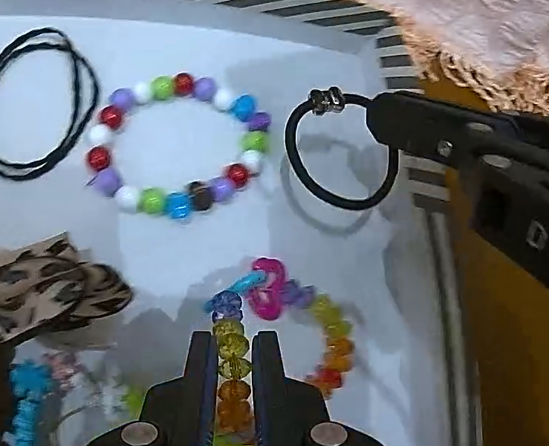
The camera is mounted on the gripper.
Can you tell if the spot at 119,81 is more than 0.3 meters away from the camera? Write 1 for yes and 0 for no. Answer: 0
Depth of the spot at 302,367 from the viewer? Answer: approximately 0.166 meters
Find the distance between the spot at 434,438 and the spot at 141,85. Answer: approximately 0.187 meters
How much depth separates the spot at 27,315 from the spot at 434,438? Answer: approximately 0.065 meters
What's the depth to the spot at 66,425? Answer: approximately 0.129 meters
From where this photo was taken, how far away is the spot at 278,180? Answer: approximately 0.187 meters
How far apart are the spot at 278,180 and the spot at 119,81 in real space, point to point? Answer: approximately 0.078 meters
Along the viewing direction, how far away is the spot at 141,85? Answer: approximately 0.170 meters
